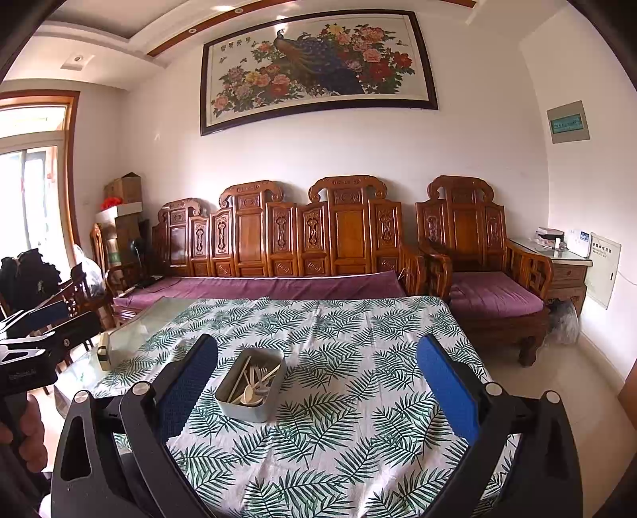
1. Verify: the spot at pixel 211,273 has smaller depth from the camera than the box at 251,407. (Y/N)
N
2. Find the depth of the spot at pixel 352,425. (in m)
About 0.421m.
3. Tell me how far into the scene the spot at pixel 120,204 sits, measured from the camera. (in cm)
That's 162.7cm.
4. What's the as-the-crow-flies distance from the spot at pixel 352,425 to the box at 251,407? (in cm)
Around 20.7cm.
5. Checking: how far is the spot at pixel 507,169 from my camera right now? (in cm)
Maybe 131.1cm.
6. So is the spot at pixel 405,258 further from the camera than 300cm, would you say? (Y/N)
N
